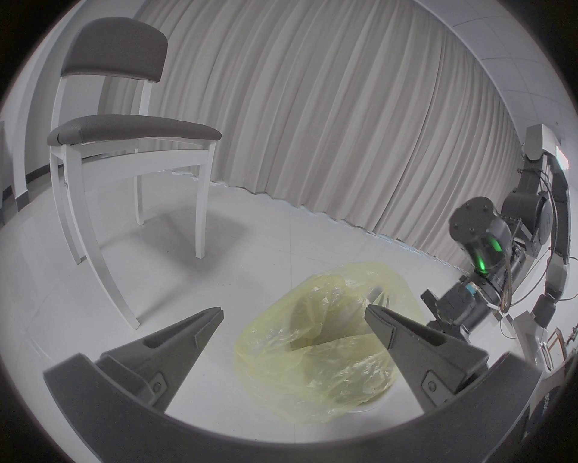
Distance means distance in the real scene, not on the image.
> What distance is there between pixel (372, 153) and pixel (190, 184)?
56.7 inches
> what is distance of pixel (425, 271) to the camera
41.8 inches
> Say the depth of pixel (228, 191).
45.6 inches
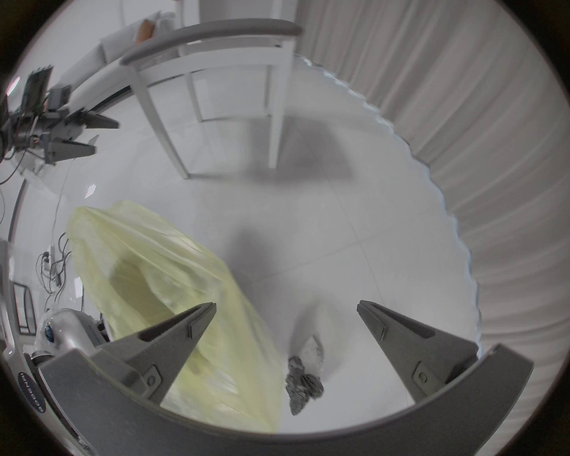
> what is distance of pixel (265, 321) to the camera
12.9 inches
